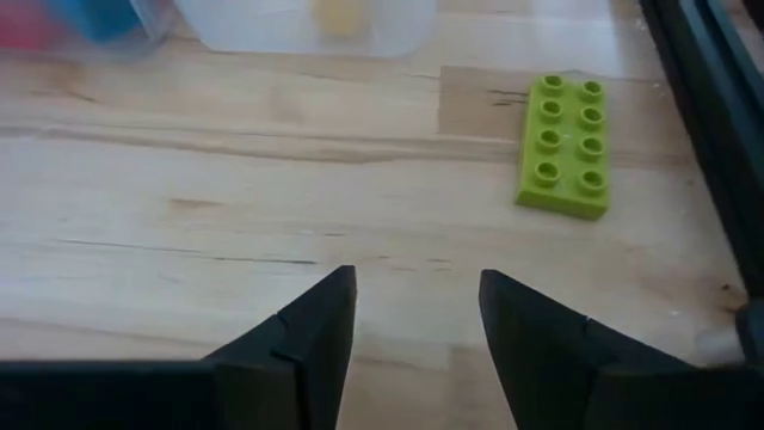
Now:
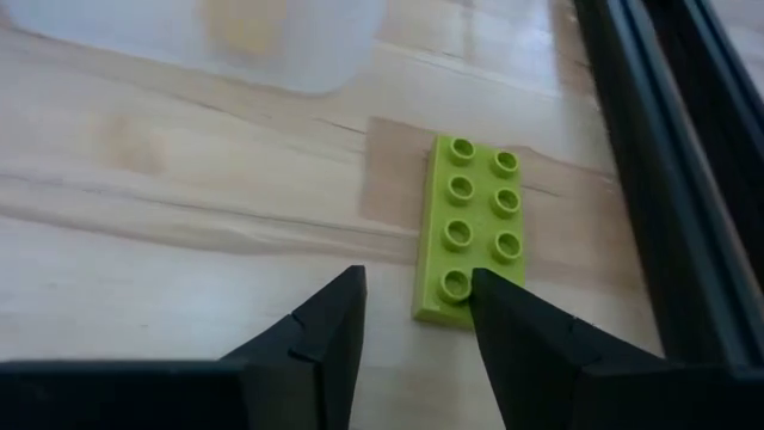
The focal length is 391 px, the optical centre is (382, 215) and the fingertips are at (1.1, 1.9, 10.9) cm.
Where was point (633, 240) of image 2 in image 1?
[687, 130]
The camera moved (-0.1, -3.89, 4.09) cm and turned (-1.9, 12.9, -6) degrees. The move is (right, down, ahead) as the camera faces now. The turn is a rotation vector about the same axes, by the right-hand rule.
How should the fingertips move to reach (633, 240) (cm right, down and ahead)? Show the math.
Match in image 1: (687, 130)
Lens distortion: small
Corrected for the turn = (687, 130) rotated by (1.9, -12.9, 6) degrees = (573, 153)
Parallax in y = 153 - 240 = -87 px
Pixels from centre = 153 - 215 = -62 px
Depth = (focal length * move down - pixels from centre * move ahead) / parallax = (391 * (-3.89) - (-62) * 4.09) / (-87) = (-1520.99 - (-253.58)) / (-87) = -1267.41 / (-87) = 14.6 cm
Right of the camera = (x - centre x) * depth / focal length = (633 - 382) * 14.6 / 391 = 9.4 cm
Down from the camera = (y - centre y) * depth / focal length = (240 - 215) * 14.6 / 391 = 0.9 cm
Offset = (right, down, depth) - fingertips = (9.4, 0.9, 14.6) - (1.1, 1.9, 10.9) = (8.3, -1.0, 3.7) cm
Between the fingers? no
